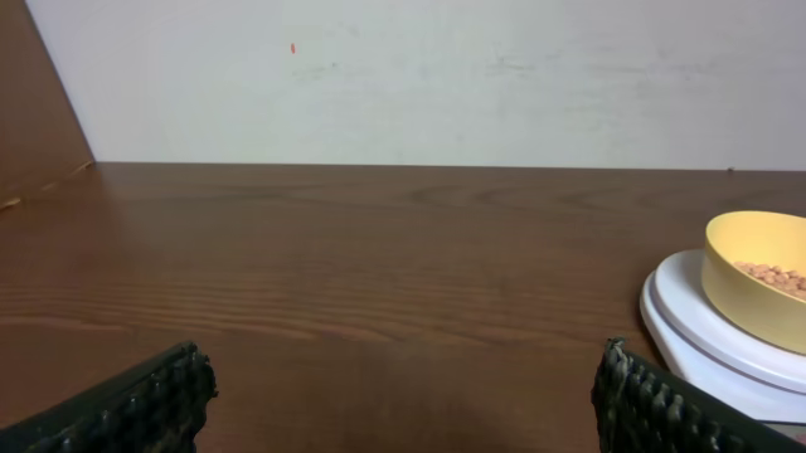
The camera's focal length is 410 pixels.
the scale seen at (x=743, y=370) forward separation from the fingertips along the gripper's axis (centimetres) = 11.9
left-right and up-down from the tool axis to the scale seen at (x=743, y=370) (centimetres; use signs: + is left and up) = (-21.3, -12.2)
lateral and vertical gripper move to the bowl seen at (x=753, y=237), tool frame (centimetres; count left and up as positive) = (-26.8, -7.2)
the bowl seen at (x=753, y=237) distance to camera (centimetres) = 31.2
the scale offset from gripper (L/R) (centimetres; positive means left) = -21.3
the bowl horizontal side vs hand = right
